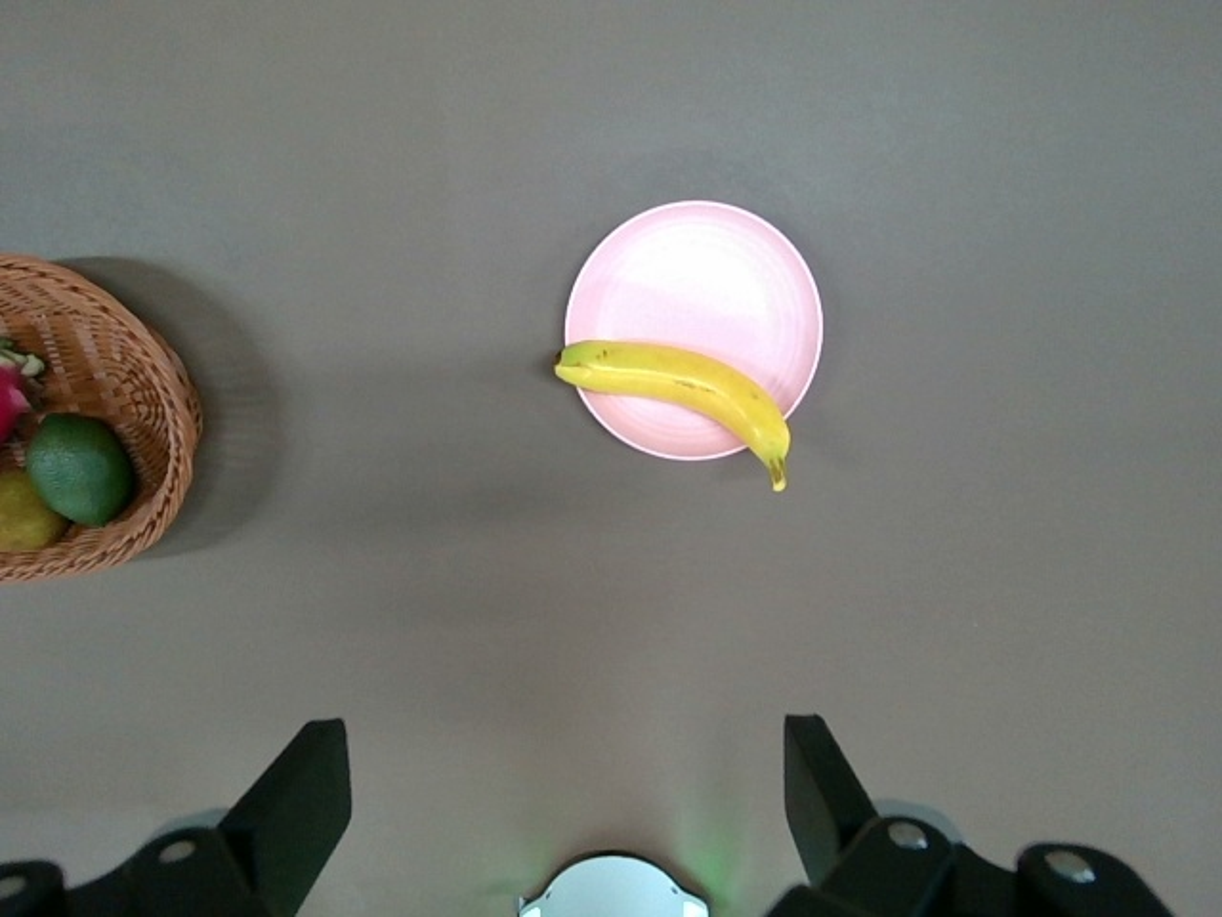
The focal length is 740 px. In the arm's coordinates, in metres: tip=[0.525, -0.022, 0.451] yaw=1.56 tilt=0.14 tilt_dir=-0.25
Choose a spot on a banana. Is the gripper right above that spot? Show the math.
Banana: pixel (617, 367)
Where the gripper would land: (614, 397)
Offset right in the image ≈ 0.004 m
Offset up in the image ≈ 0.028 m
Image right, in the arm's axes = (cos(yaw), sin(yaw)) = (cos(1.56), sin(1.56)) = (0.011, 1.000)
Image up, in the arm's axes = (-sin(yaw), cos(yaw)) = (-1.000, 0.011)
Move = offset right × image right + offset up × image up = 0.004 × (0.011, 1.000) + 0.028 × (-1.000, 0.011) = (-0.028, 0.004) m
Goal = tip + move = (0.525, -0.022) + (-0.028, 0.004) = (0.497, -0.018) m
Distance to move = √((-0.028)² + 0.004²) = 0.028 m
Lined up (within 0.02 m)? 0.028 ≥ 0.02, so no
